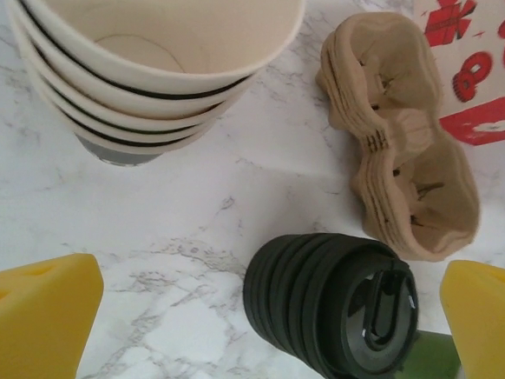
> Is the top cup near (x=160, y=27) to your left, gripper-wise?
Options: No | Yes
Yes
> Is the gripper going to be short of the top cup near (x=160, y=27) even after moving 0.3 meters in the direction it points?
Options: No | Yes
No
